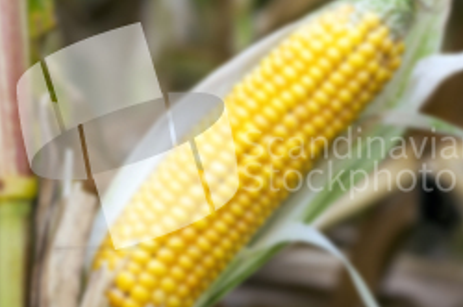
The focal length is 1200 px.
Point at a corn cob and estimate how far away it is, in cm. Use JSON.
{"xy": [265, 158], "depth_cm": 49.7}
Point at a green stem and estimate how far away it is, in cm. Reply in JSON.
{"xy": [2, 106], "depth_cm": 46.9}
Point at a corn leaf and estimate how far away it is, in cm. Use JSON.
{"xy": [339, 171], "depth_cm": 52.3}
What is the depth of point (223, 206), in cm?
49.1
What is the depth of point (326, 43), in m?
0.50
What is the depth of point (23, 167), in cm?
47.4
